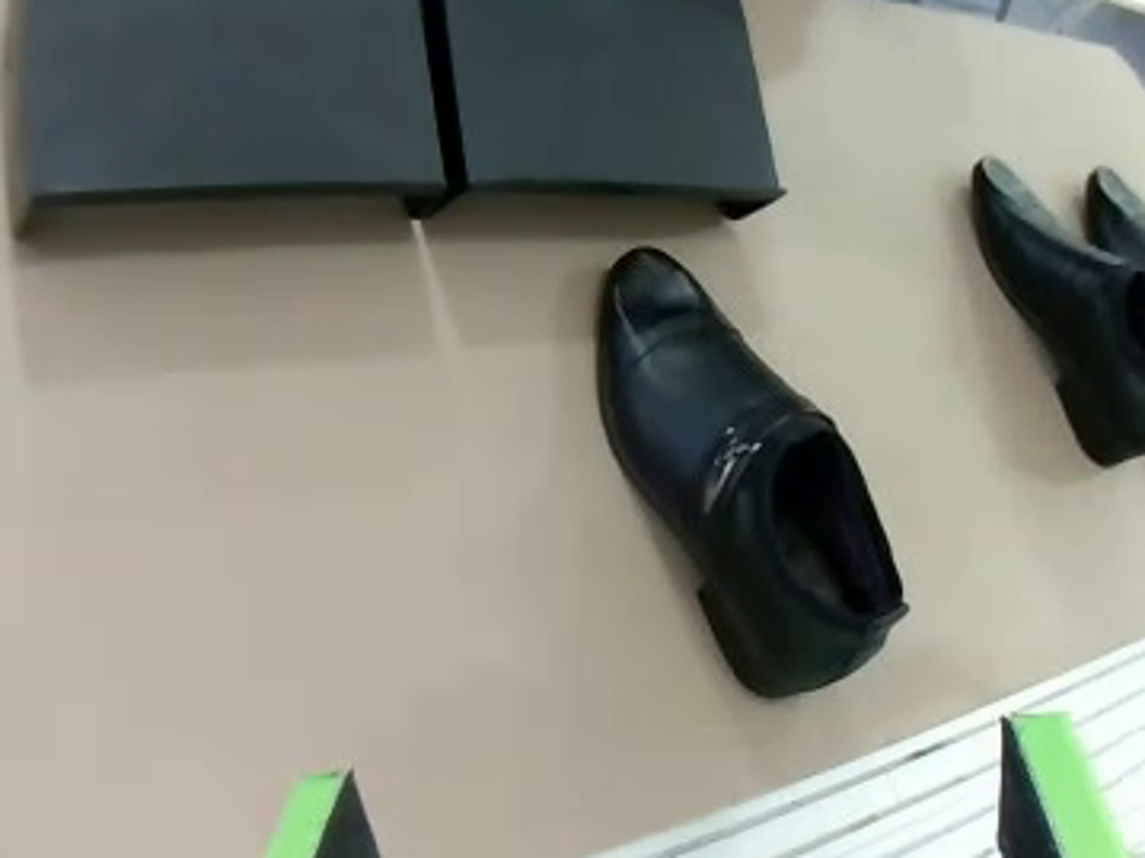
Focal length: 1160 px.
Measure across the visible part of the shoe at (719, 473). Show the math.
Physical size ≈ 10.6 cm
Endpoints: (652, 510), (823, 417)
Apparent size = sqrt((823 - 652)^2 + (510 - 417)^2) = 195 px
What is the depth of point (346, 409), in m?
0.572
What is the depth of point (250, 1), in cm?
53.8
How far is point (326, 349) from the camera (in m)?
0.579
